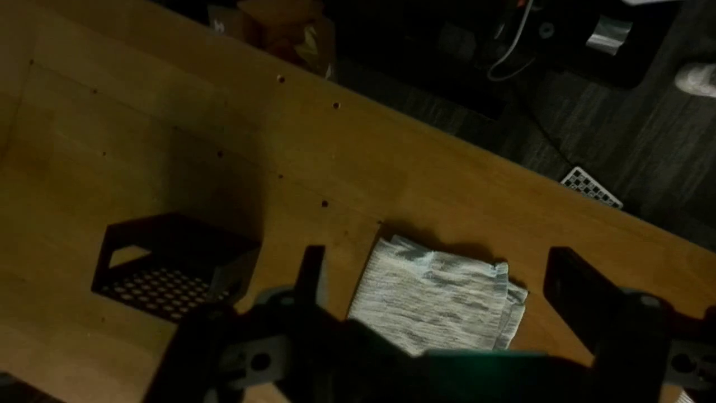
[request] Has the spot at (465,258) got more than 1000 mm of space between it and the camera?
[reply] no
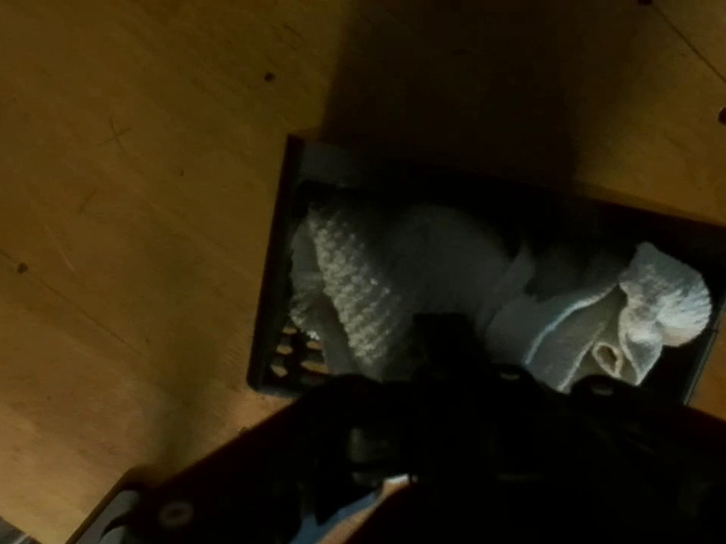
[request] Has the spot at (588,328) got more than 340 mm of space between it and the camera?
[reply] no
